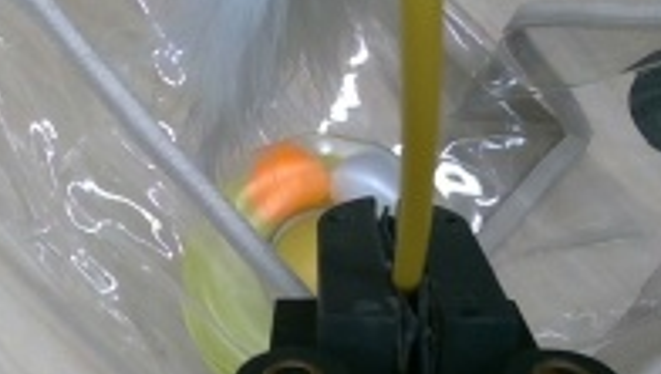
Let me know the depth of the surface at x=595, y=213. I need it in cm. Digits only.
31.9

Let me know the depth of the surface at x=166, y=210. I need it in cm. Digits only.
31.0

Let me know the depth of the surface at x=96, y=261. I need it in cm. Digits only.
30.6

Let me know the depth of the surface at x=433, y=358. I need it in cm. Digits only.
8.0

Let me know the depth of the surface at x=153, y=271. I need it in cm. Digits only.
30.6

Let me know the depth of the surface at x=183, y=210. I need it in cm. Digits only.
31.0

